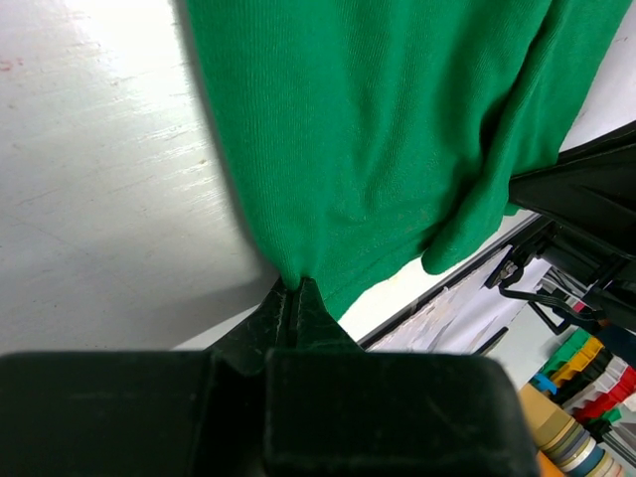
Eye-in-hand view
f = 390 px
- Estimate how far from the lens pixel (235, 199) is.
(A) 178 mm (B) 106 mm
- B
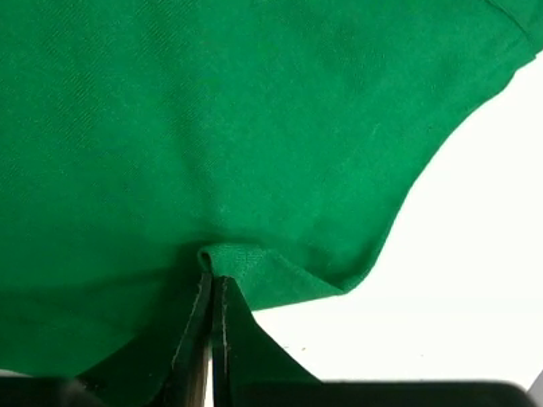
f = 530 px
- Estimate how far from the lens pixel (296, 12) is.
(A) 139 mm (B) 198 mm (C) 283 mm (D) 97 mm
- A
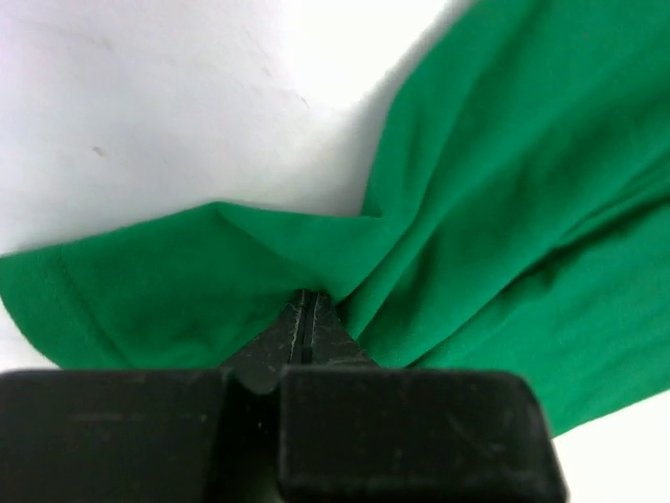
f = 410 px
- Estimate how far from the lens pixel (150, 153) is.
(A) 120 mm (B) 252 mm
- A
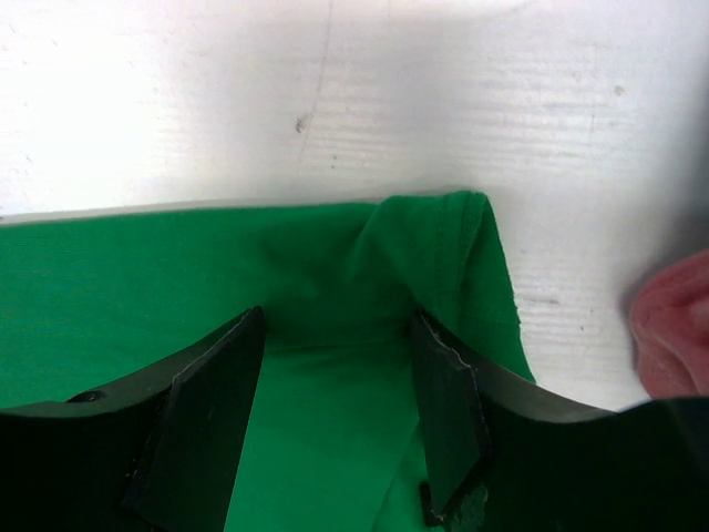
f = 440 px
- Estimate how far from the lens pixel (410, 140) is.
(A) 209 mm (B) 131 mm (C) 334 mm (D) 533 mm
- B
